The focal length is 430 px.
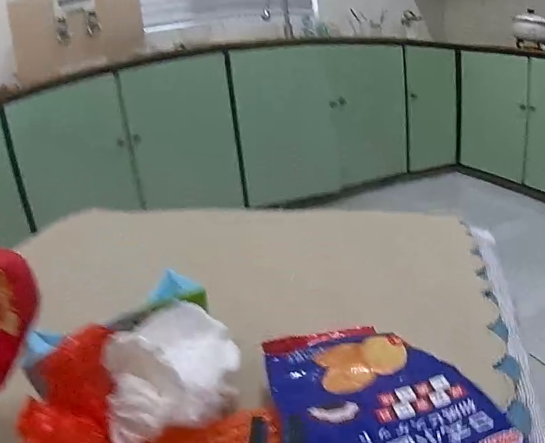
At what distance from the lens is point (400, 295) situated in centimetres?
29.4

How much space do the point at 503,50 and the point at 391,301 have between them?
223.4 centimetres

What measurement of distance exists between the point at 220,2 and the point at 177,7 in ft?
0.77

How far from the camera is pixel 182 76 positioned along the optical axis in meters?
1.59

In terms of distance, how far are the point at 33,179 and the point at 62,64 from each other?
510 millimetres

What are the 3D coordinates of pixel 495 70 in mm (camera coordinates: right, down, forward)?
(1179, -883, 2002)

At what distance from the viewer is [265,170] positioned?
1.86 metres

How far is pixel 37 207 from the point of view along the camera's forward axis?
1454 mm

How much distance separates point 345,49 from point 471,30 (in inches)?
55.56

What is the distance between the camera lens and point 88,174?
1.53 meters

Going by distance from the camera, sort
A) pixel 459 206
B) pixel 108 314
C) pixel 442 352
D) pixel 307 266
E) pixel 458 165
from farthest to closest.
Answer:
pixel 458 165
pixel 459 206
pixel 307 266
pixel 108 314
pixel 442 352

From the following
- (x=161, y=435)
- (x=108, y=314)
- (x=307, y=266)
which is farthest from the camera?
(x=307, y=266)

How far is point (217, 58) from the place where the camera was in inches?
64.01

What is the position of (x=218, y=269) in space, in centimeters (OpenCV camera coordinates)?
(-4.7, 4.1, 36.8)

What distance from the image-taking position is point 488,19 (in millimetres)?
2443

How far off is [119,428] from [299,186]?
182.0 centimetres

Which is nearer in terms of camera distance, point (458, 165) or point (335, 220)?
point (335, 220)

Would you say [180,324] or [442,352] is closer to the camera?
[180,324]

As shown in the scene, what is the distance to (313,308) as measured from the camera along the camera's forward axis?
29.3cm

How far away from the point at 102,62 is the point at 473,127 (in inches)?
76.49

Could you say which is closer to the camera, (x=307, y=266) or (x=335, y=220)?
(x=307, y=266)

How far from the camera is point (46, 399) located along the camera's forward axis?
0.19 metres

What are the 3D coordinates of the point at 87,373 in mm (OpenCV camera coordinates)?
(-89, 68, 181)
